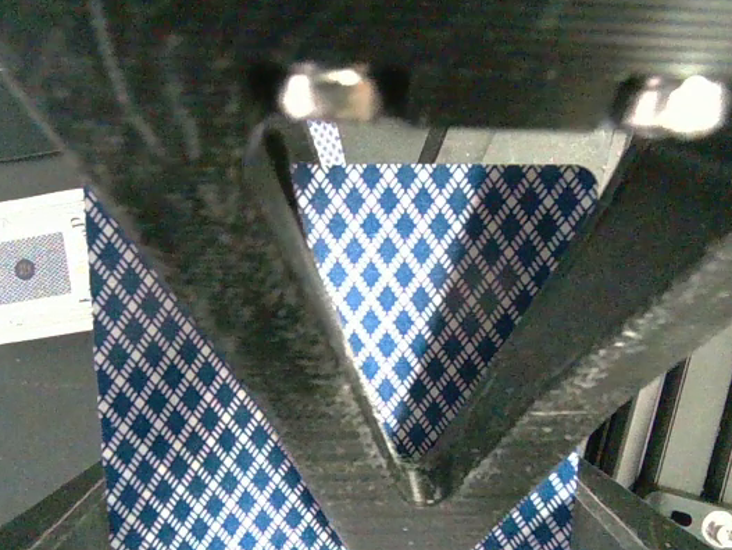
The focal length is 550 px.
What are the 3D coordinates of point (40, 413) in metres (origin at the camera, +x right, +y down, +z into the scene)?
(-0.159, 0.068, 0.257)

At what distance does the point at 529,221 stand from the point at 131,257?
0.160 feet

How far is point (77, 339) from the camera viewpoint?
257 millimetres

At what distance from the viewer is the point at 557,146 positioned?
0.26 m

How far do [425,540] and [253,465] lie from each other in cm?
2.3

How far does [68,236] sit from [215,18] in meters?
0.24

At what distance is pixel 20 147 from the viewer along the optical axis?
0.26m

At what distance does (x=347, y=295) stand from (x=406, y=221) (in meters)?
0.01

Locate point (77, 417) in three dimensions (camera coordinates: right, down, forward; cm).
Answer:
(-14.1, 7.0, 25.7)

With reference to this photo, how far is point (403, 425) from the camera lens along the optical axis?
0.233ft

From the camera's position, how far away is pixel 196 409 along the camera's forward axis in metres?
0.07

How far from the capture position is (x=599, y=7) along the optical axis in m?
0.03

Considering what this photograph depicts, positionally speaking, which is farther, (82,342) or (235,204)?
(82,342)

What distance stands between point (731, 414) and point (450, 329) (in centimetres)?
25.1

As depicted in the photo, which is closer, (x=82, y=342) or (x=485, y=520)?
(x=485, y=520)

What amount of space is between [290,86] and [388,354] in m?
0.04

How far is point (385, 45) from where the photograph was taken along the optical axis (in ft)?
0.10

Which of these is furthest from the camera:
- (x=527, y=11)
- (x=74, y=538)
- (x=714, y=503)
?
(x=714, y=503)

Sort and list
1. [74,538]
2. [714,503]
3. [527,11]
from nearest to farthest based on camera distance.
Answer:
[527,11], [74,538], [714,503]

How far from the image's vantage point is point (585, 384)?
52mm

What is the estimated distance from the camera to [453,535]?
2.72 inches

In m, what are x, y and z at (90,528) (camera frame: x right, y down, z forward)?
(-0.033, 0.030, 0.062)
